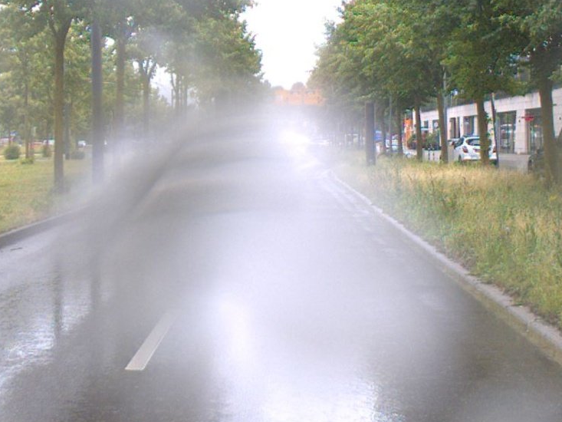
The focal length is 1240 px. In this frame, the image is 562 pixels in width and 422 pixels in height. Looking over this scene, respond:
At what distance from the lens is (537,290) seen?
11215mm

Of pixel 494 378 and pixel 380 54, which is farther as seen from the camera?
pixel 380 54

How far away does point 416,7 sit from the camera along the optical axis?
28.9m

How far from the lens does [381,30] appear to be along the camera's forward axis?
47.4 meters

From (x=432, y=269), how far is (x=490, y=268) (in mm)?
6097

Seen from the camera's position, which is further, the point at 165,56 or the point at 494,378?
the point at 165,56

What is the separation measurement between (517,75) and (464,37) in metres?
2.10

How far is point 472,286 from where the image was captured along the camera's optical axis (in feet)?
52.3

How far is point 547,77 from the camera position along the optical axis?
2759 cm

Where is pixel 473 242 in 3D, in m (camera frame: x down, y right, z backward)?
(0.39, 2.50, -16.08)

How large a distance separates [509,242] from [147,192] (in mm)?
22487

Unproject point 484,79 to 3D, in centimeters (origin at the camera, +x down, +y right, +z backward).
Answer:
(-333, 542, -3271)

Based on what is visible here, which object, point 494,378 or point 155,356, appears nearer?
point 494,378

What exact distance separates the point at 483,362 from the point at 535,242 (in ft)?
15.4

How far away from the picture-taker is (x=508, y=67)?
33.1 m

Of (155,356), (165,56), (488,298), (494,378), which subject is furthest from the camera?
(165,56)

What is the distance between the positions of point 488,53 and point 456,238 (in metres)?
15.7

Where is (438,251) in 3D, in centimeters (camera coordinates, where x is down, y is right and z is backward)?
(52, 216, -1692)

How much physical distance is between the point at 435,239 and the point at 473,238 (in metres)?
2.27

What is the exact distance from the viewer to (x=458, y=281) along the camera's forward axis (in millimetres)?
16110

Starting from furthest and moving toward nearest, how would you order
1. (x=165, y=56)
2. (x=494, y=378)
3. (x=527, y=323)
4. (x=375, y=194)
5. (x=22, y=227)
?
(x=165, y=56) > (x=375, y=194) > (x=22, y=227) > (x=527, y=323) > (x=494, y=378)

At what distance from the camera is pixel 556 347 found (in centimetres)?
1040

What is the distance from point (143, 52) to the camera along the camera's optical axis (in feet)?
155
